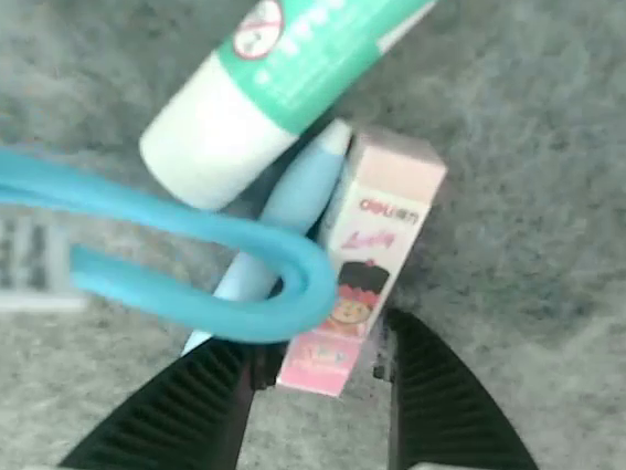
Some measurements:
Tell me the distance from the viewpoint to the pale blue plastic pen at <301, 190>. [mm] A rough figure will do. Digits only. 102
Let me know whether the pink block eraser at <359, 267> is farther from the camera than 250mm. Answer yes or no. no
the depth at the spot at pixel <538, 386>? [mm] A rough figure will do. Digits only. 138
